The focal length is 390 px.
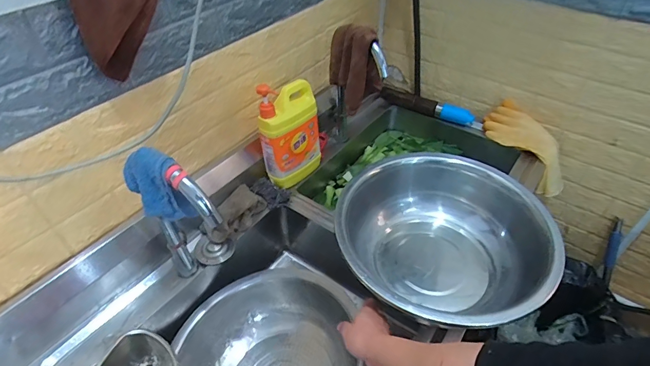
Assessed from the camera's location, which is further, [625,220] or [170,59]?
[625,220]

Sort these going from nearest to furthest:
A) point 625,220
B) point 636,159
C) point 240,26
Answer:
point 240,26, point 636,159, point 625,220

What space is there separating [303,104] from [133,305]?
526mm

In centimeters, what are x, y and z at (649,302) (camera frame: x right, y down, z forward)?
(93.3, 34.3, 111.0)

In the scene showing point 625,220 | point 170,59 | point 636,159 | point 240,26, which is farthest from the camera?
point 625,220

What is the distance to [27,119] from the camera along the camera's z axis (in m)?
0.513

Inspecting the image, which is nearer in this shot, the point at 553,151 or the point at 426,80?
the point at 553,151

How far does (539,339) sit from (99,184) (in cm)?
114.4

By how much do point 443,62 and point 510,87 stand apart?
20.2 centimetres

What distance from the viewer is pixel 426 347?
48.1cm

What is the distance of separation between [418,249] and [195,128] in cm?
50.5

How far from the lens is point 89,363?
0.629m

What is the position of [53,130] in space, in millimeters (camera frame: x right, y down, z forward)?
(-385, -74, 547)

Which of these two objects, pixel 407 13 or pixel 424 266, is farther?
pixel 407 13

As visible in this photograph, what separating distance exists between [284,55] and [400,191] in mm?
398

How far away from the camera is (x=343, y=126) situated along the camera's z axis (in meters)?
1.057

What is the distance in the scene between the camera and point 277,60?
0.867 m

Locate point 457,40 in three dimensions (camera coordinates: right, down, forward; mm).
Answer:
(367, -392, 1067)

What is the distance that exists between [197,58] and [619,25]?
85.2 centimetres

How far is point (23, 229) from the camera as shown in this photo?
0.569 m

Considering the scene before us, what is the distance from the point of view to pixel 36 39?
0.481 m

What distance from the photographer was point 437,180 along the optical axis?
80.7cm

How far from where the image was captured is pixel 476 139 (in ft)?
3.566
